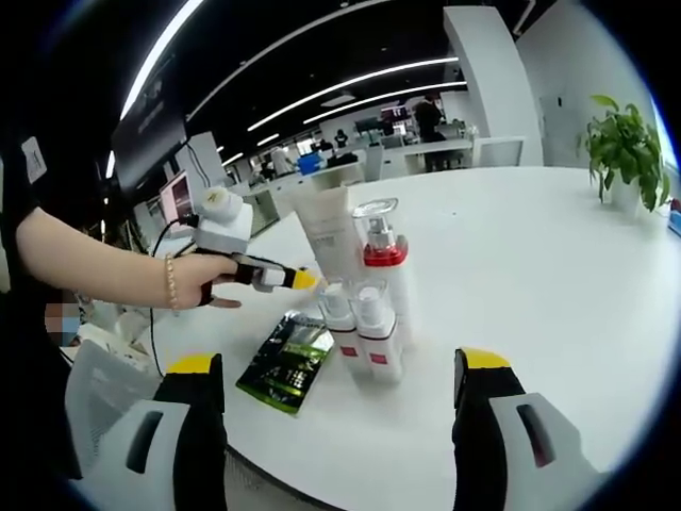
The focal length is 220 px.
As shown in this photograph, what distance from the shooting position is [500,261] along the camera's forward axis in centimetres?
30.7

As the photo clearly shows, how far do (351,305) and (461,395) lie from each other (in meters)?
0.111

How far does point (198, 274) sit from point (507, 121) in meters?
2.983

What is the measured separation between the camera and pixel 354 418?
18.1 centimetres

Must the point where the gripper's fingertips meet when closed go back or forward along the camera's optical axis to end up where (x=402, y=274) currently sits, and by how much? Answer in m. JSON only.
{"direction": "forward", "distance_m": 0.062}

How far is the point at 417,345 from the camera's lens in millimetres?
239

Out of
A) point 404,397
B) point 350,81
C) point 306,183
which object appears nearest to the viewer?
point 404,397

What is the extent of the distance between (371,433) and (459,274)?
0.870 ft

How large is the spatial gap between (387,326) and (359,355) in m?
0.054

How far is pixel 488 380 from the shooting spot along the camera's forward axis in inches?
2.51

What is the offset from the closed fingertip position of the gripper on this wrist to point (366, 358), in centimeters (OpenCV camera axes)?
(1.6, 4.0, 6.6)

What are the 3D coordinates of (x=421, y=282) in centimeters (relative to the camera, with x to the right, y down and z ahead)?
(13.3, 4.2, 33.7)

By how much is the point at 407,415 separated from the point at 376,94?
18.789 feet

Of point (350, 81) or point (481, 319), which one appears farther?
point (350, 81)

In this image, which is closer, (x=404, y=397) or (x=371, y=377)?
(x=404, y=397)

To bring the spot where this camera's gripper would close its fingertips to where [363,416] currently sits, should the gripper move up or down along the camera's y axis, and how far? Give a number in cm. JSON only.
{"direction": "down", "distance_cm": 10.4}

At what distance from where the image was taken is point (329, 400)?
208 millimetres

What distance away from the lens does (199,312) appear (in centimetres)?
47.0

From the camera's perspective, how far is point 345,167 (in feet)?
8.678

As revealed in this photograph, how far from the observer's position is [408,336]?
0.227 m

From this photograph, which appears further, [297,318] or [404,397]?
[297,318]

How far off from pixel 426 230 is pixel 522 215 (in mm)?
260

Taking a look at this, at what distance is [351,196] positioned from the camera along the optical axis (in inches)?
38.89

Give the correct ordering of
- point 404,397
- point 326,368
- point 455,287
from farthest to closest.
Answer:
point 455,287
point 326,368
point 404,397

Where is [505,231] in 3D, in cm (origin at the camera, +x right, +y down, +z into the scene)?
(35.0, -5.1, 37.1)

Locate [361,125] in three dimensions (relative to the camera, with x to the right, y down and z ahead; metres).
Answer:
(0.562, -3.113, 4.699)

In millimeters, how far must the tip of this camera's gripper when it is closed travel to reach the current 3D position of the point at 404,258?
93
